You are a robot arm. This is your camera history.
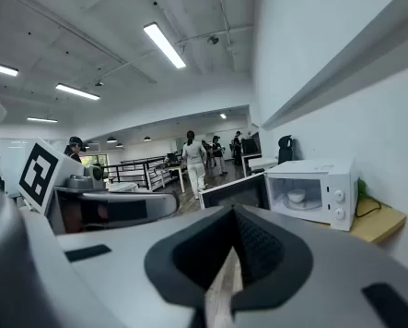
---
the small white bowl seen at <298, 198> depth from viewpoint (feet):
2
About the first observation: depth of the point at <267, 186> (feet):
2
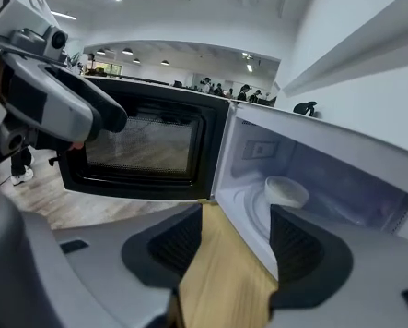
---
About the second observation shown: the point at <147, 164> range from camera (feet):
1
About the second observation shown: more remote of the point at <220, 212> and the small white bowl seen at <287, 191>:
point at <220, 212>
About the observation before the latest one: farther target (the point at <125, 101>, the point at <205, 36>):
point at <125, 101>
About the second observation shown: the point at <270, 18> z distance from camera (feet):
6
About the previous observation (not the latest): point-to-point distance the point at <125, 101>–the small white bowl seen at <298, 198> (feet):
17
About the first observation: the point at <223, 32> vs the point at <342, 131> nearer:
point at <342, 131>
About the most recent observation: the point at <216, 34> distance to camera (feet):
8
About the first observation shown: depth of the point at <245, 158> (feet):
14
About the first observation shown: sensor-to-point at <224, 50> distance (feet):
8
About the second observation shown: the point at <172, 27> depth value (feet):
8
